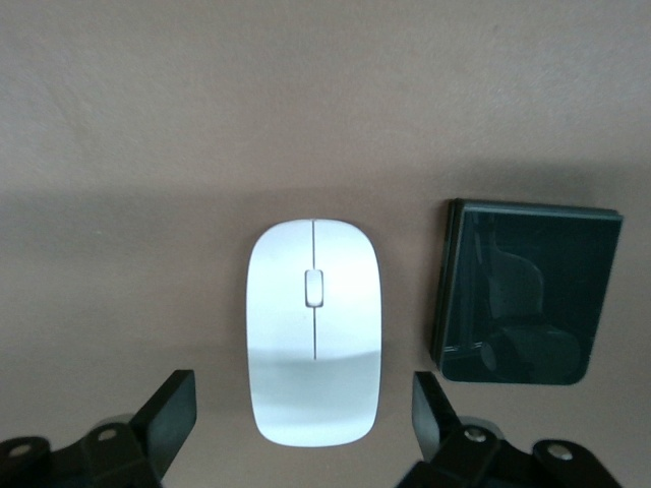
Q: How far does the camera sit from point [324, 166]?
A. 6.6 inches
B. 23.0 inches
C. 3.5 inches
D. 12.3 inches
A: A
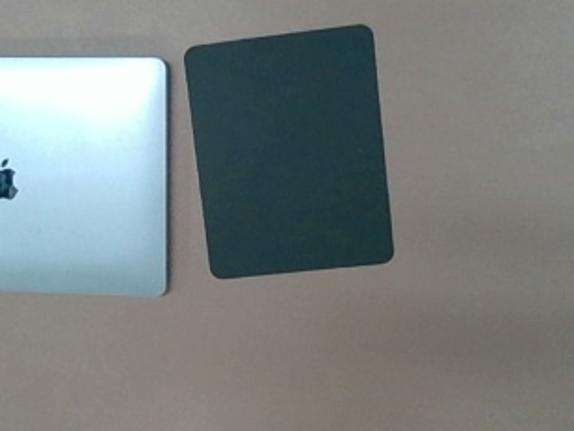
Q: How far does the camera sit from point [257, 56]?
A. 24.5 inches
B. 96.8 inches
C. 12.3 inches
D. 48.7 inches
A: A
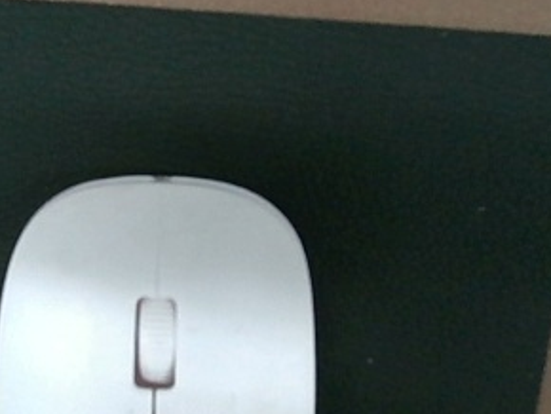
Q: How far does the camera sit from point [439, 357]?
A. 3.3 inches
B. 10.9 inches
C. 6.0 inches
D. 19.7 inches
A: C
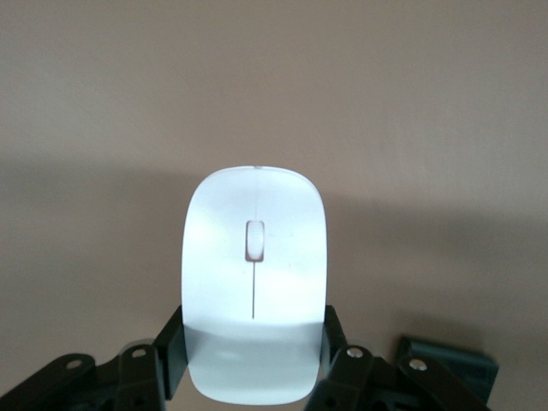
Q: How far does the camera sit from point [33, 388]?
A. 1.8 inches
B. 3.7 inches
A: B
